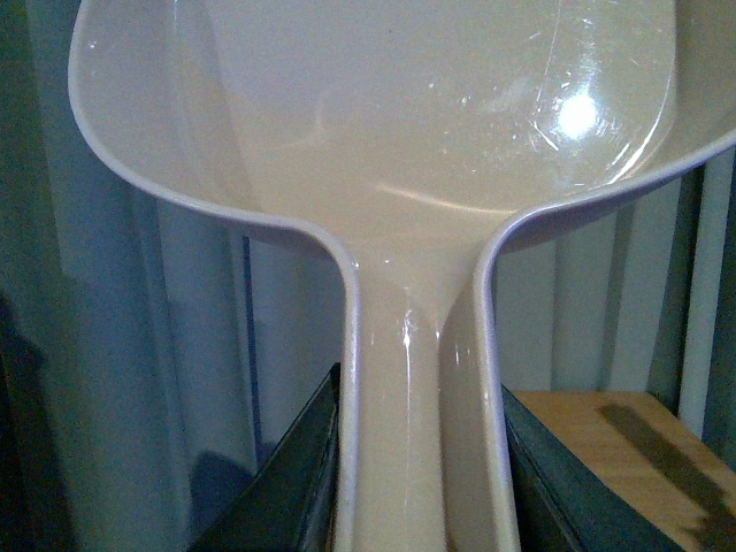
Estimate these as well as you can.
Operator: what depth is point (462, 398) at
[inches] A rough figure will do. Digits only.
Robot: 3
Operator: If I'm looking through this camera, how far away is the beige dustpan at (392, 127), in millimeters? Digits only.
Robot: 174
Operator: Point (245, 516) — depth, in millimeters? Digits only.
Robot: 62
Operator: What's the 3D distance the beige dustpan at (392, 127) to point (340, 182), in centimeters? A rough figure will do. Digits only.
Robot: 3
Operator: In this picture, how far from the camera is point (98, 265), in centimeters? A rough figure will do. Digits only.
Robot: 62
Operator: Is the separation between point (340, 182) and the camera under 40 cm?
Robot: yep
